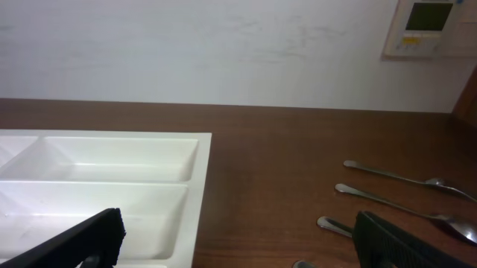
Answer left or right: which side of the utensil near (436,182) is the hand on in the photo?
Left

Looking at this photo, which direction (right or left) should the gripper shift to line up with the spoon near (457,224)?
Right

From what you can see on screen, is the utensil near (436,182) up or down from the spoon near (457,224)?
Up

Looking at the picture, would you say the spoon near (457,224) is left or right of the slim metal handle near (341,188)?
Right

